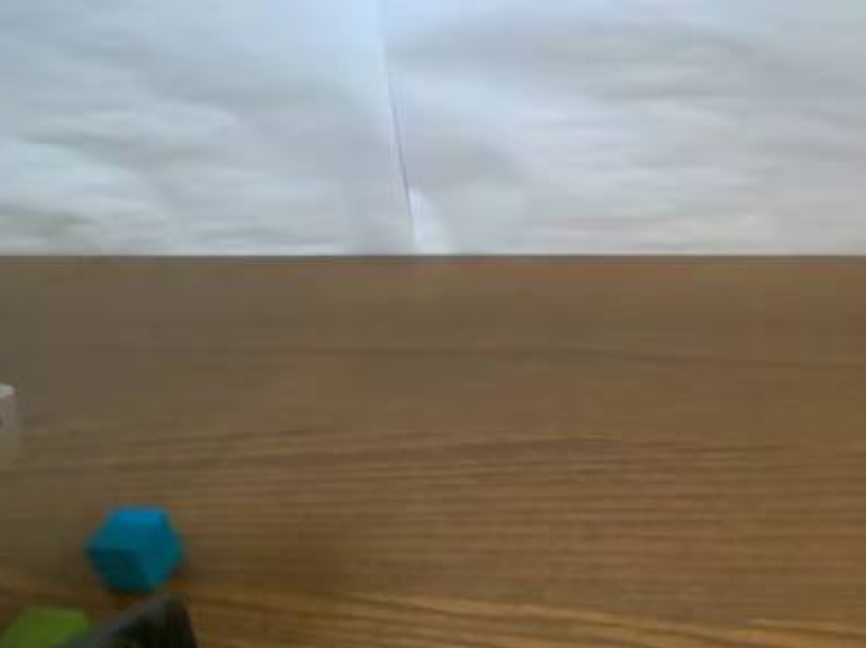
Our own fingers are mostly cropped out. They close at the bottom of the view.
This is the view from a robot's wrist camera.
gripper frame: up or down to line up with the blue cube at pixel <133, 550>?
Down
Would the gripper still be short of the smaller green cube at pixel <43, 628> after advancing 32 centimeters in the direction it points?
No
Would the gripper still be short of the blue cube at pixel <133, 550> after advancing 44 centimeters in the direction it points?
No
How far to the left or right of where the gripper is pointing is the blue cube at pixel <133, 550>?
Left: 19.1 centimeters
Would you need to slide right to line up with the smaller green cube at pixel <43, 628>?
No
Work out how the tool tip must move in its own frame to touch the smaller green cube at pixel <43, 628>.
Left: 20.1 centimeters, down: 13.8 centimeters, forward: 13.6 centimeters
